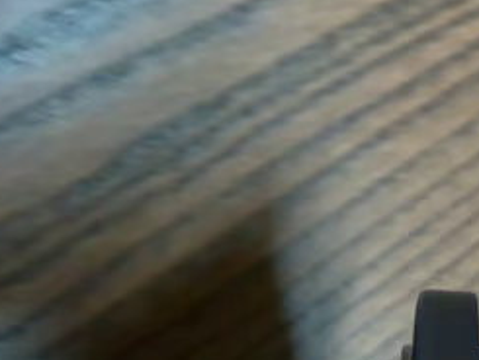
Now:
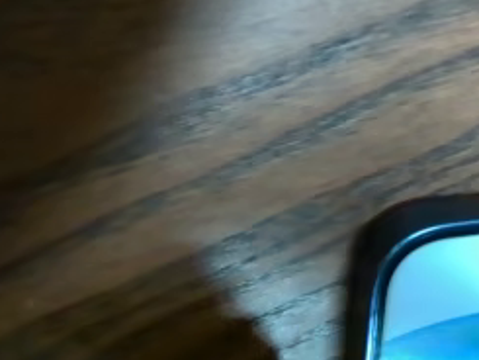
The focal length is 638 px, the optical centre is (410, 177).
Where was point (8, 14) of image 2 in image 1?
out of view
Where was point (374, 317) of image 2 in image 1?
moved
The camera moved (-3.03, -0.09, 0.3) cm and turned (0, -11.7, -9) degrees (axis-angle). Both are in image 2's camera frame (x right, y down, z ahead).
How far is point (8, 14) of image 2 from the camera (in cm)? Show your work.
Same point in image 1: out of view, so can't triangulate
Depth by eye: about 6.3 cm
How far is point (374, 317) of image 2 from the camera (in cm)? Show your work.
Same point in image 1: it moved, so can't triangulate
Depth by eye: about 9.0 cm
